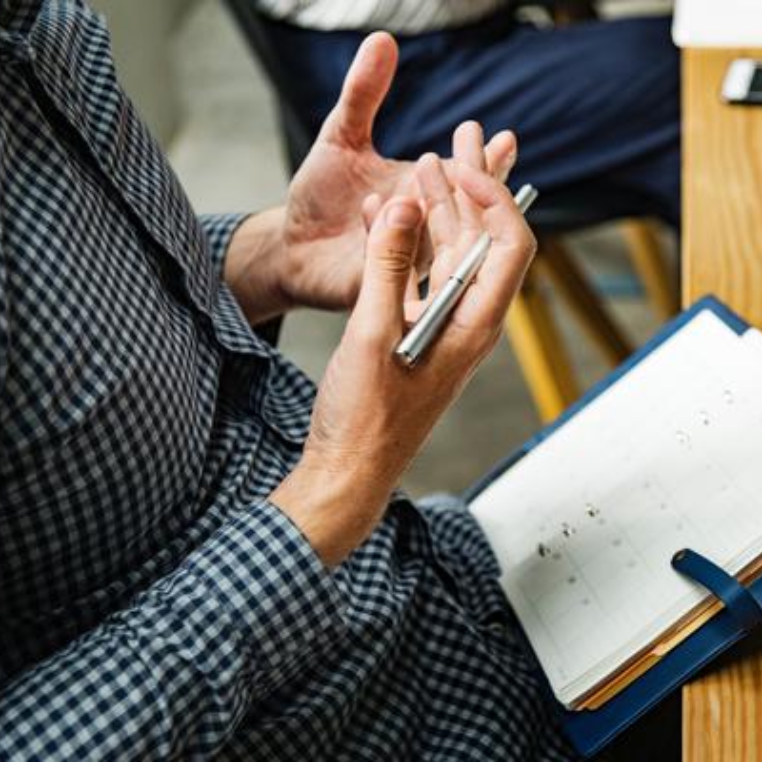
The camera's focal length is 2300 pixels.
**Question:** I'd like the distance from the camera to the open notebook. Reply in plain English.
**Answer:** Looking through the camera, the open notebook is about 122.2 centimeters away.

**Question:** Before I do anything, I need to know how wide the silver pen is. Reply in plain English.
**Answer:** The real width of the silver pen is roughly 1.1 centimeters.

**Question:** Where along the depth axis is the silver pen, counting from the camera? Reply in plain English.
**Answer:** The estimated depth of the silver pen from the camera is 117.7 centimeters.

